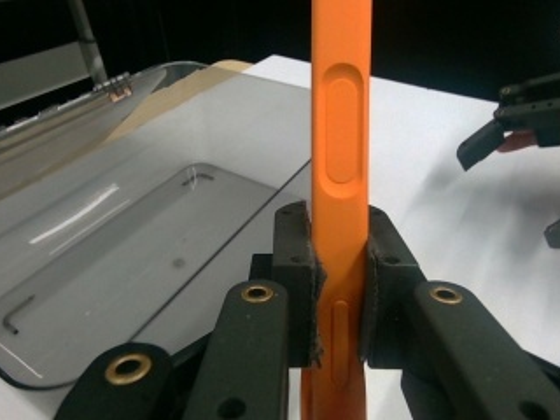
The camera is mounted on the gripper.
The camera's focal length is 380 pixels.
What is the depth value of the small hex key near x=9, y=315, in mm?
About 248 millimetres.

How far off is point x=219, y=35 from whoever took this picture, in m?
About 1.411 metres.

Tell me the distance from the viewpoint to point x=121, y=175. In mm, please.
About 338 millimetres.

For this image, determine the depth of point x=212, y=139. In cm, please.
About 35.5 centimetres.

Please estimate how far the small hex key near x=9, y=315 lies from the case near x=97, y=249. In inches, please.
About 2.7 inches.

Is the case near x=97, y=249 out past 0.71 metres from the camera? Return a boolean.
False

